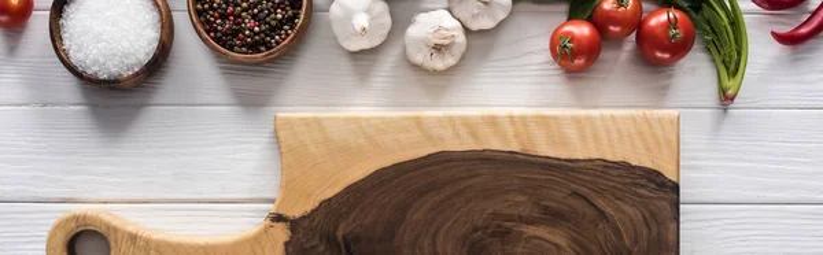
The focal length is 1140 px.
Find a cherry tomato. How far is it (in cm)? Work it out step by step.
Pixel: (665, 36)
Endpoints: (643, 56), (687, 15)
Size in pixels = √((687 - 643)² + (56 - 15)²) = 60 px
Real size ≈ 4.1 cm
Depth = focal length × real size / size in pixels = 1140 × 4.1 / 60 = 77.9 cm
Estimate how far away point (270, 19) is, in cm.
78.0
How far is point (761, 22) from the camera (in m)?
0.806
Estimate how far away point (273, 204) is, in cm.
79.2
